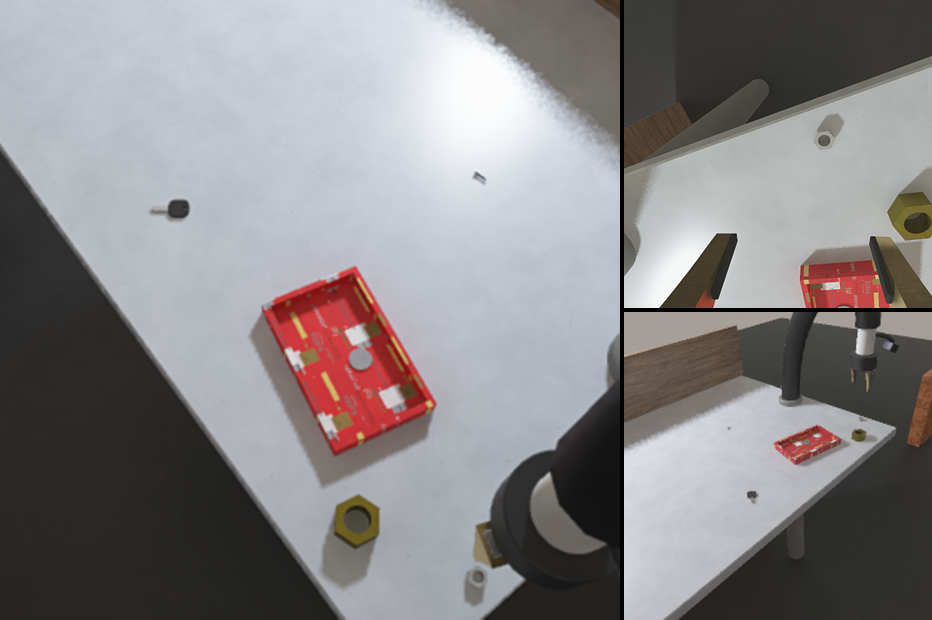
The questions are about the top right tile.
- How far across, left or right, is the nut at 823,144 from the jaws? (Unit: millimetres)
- 16 millimetres right
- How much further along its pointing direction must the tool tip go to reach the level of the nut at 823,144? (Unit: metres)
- 0.110 metres
